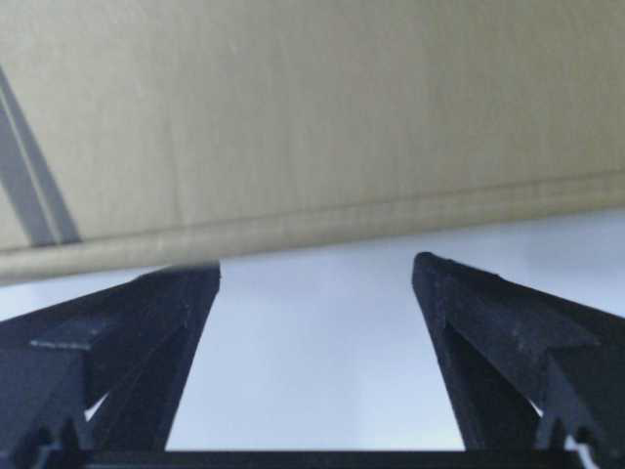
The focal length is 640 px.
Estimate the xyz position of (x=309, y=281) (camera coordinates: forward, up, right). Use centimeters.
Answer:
(26.8, -1.6, 0.0)

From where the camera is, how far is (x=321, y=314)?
10.60 inches

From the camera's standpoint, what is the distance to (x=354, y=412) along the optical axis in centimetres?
27.3

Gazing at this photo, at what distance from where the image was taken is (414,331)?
10.59 inches

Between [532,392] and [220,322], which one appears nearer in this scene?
[532,392]

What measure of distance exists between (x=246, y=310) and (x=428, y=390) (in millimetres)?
85

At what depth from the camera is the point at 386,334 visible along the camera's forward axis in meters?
0.27

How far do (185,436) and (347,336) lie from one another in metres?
0.08

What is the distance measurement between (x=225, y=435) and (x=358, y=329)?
7.4 cm

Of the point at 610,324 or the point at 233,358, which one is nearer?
the point at 610,324

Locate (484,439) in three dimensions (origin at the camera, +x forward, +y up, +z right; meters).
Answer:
(0.118, -0.036, 0.033)

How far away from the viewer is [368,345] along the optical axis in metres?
0.27

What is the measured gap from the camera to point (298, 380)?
0.27m

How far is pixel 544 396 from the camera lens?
0.303 ft

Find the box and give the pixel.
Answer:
(312, 108)

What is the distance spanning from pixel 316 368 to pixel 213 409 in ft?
0.16

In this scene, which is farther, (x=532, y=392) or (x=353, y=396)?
(x=353, y=396)

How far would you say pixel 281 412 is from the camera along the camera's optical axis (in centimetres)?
27.4
